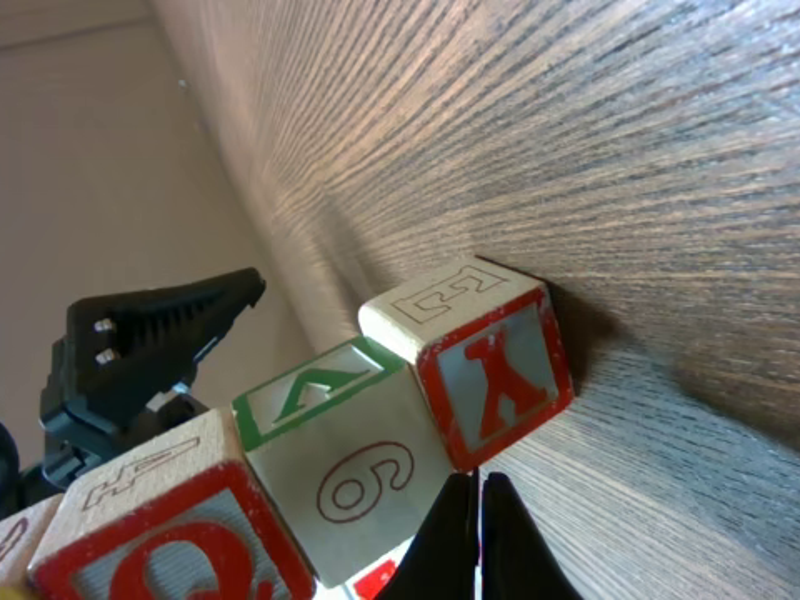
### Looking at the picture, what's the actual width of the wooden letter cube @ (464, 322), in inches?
1.1 inches.

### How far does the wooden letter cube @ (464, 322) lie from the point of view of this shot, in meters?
0.097 meters.

